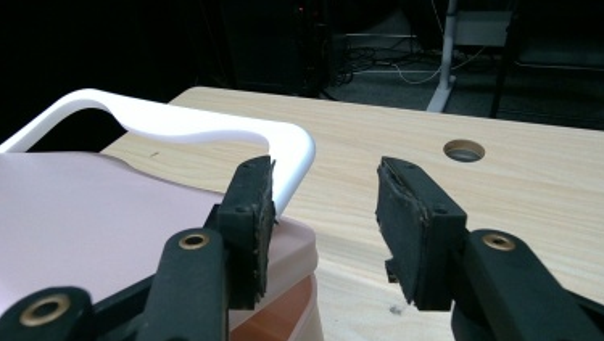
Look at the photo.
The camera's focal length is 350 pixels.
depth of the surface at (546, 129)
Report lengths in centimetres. Estimated at 46.0 centimetres.
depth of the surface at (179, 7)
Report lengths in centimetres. Estimated at 138.0 centimetres.
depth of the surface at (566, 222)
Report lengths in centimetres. Estimated at 34.9 centimetres.
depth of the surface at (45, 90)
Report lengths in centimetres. Estimated at 98.4 centimetres.
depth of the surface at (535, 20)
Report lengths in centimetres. Estimated at 101.3 centimetres.
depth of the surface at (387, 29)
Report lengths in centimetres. Estimated at 208.5 centimetres.
